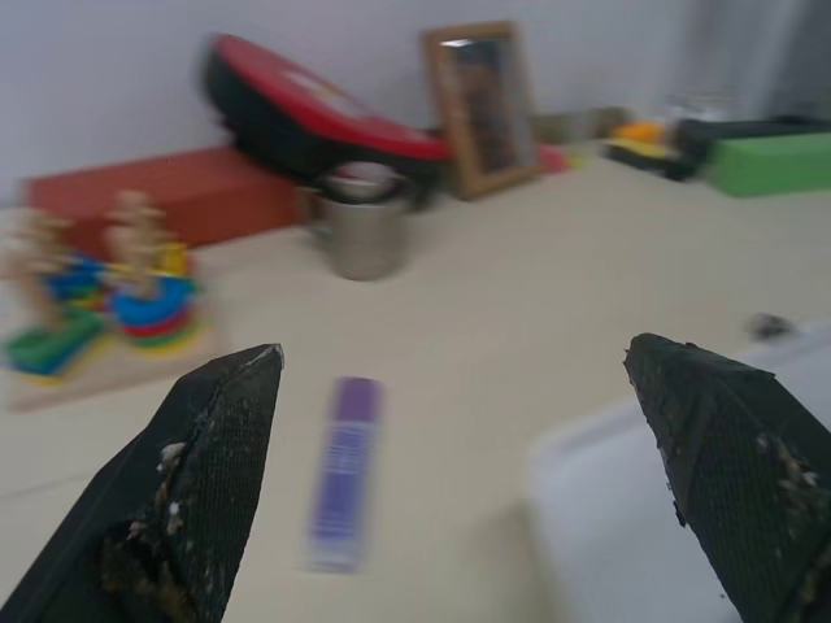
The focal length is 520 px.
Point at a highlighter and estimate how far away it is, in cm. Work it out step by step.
Position in the image: (343, 470)
Opposite edges: (320, 471), (368, 477)
Apparent size = √((368 − 320)² + (477 − 471)²) = 48 px
True size ≈ 2.7 cm
Distance = focal length × true size / apparent size = 520 × 2.7 / 48 = 29.2 cm
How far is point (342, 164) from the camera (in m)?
0.508
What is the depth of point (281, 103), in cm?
46.2
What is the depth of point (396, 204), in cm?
45.6
